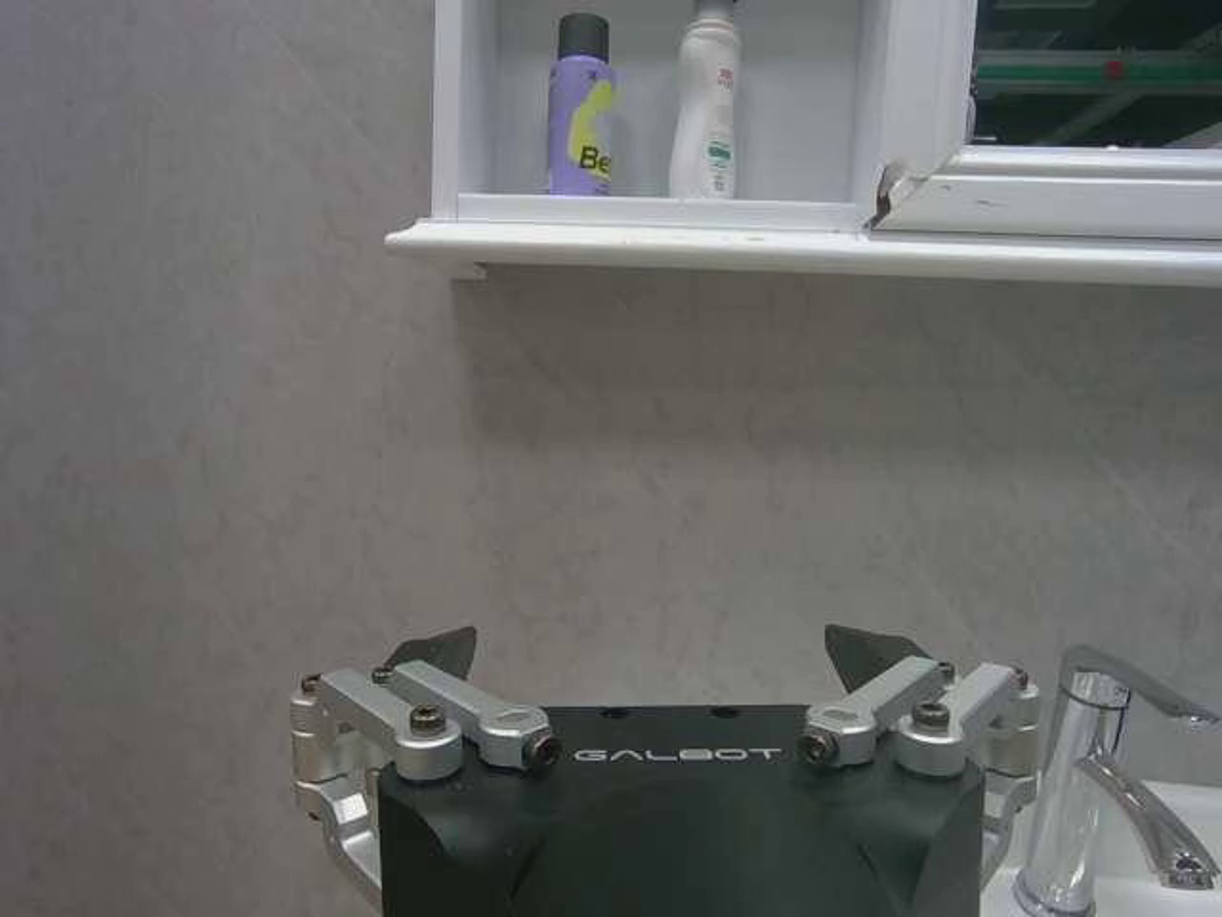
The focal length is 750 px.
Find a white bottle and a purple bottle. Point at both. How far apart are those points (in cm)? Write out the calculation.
White bottle: at (701, 161), depth ≈ 50.6 cm
Purple bottle: at (583, 77), depth ≈ 50.7 cm
Offset across the image ≈ 9.9 cm
Depth offset = 50.7 − 50.6 = 0.1 cm
Distance = √(offset across the image² + depth offset²) = √(9.9² + 0.1²) = 9.9 cm
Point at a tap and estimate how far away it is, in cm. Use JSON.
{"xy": [1054, 887], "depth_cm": 52.2}
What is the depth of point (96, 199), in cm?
60.8
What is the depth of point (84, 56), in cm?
59.4
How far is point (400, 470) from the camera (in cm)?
61.3
